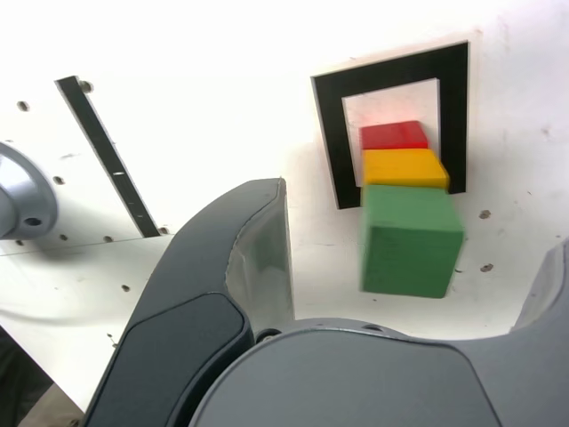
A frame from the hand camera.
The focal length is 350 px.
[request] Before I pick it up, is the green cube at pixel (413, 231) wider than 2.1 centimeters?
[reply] Yes.
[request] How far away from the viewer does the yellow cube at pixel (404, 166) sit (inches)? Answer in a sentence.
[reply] The distance from the camera to the yellow cube at pixel (404, 166) is 7.4 inches.
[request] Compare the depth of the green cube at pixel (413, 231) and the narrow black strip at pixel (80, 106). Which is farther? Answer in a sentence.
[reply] Between the green cube at pixel (413, 231) and the narrow black strip at pixel (80, 106), the greater distance from the camera belongs to the narrow black strip.
